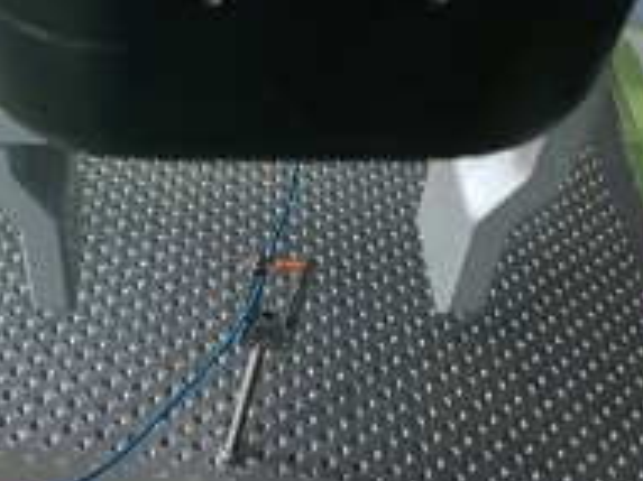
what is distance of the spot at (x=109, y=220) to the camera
74.9 centimetres
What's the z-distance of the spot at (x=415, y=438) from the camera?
66.4 centimetres
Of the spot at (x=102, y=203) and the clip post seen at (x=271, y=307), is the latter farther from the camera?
Nope
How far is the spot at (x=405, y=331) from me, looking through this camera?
73.2 centimetres
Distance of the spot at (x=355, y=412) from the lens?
66.8 centimetres
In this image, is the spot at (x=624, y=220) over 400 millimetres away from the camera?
Yep
